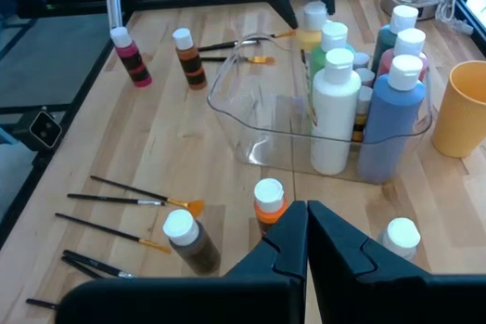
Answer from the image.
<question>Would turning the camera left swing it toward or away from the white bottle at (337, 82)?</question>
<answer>Away from</answer>
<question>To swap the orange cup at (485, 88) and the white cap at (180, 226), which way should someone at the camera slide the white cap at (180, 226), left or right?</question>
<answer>Right</answer>
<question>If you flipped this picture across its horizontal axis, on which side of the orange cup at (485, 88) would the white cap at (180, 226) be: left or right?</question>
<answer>Left</answer>
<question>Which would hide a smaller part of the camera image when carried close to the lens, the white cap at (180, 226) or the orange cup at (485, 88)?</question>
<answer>The white cap</answer>
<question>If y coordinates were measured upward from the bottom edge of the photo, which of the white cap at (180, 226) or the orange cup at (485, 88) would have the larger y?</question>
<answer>The orange cup</answer>
